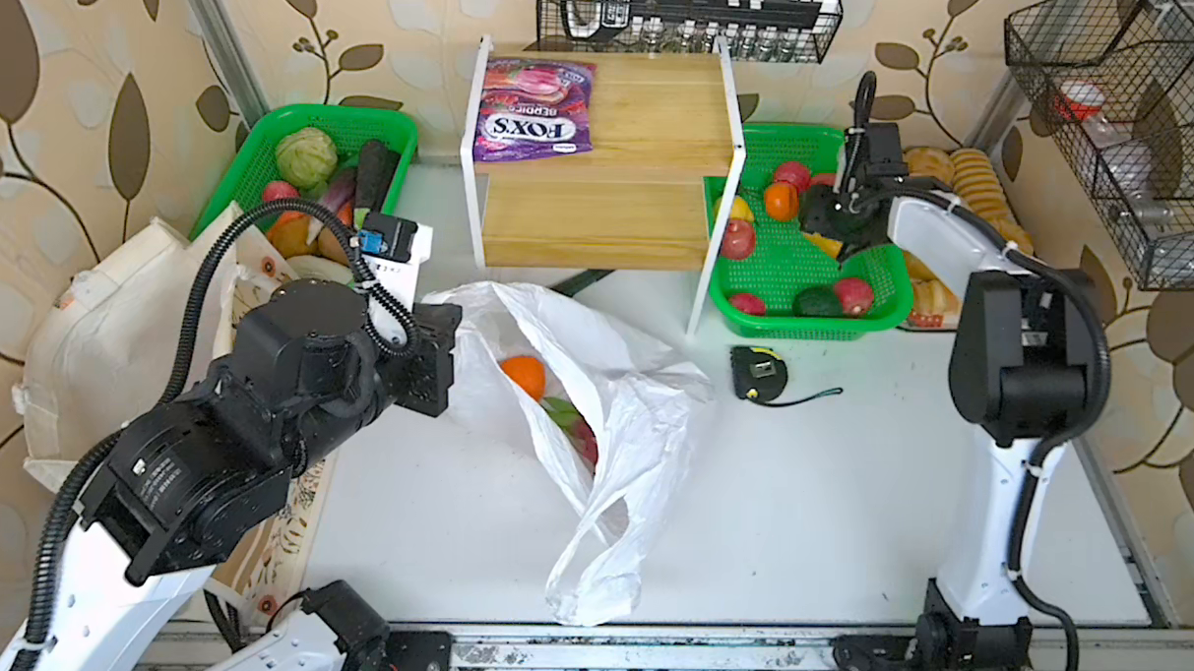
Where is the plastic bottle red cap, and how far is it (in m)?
(1082, 102), 0.819 m
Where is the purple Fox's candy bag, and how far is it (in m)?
(527, 106), 0.788 m
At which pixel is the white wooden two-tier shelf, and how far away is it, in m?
(568, 160), 0.768 m
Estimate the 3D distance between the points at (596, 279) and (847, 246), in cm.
35.4
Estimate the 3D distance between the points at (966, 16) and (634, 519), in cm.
85.6
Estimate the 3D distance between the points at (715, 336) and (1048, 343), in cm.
45.8
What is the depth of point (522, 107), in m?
0.79
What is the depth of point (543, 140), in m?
0.76
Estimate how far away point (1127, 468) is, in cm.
91.5
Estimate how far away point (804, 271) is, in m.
1.08
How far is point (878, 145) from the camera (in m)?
0.83
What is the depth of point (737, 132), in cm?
75.9
